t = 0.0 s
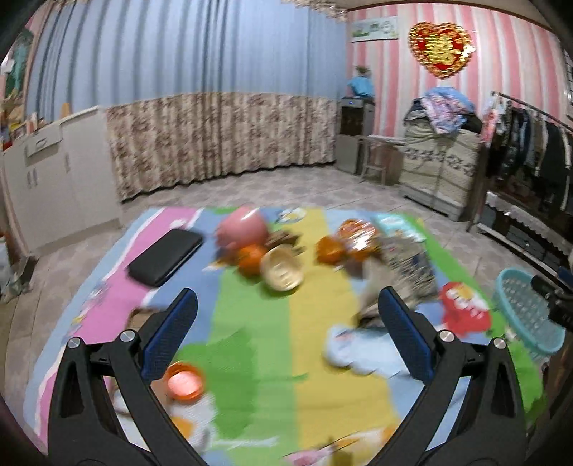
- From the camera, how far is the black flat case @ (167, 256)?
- 0.331m.
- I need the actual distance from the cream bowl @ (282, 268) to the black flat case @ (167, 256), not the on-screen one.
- 0.195m.
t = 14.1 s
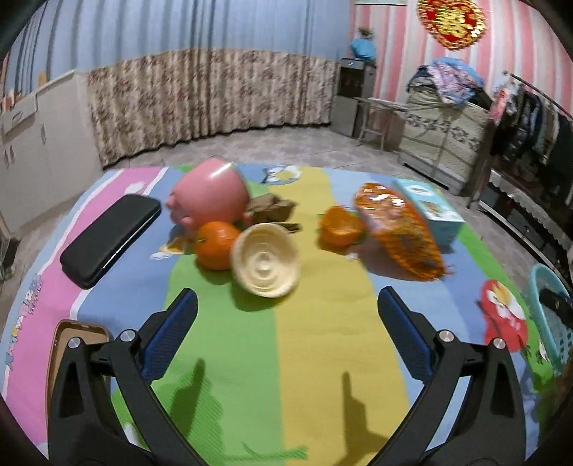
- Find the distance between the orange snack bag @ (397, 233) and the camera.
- 0.201m.
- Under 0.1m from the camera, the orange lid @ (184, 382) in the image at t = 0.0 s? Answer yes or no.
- No.
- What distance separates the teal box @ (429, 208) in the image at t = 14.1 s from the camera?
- 0.241m.
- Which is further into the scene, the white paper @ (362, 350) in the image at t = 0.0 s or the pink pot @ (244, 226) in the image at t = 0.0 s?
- The pink pot.
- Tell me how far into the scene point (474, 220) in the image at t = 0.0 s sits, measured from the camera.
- 1.653m.
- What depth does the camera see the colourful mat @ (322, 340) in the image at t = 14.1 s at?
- 0.154m.
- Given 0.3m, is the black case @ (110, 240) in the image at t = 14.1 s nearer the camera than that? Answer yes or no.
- Yes.
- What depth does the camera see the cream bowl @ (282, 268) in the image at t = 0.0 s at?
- 0.315m.
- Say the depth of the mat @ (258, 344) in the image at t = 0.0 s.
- 0.224m.
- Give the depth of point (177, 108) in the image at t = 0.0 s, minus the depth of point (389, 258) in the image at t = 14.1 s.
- 1.493m.
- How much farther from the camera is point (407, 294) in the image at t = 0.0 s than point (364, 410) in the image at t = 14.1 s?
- 0.145m.
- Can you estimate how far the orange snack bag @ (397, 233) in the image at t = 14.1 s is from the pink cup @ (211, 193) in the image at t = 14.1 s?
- 0.187m.
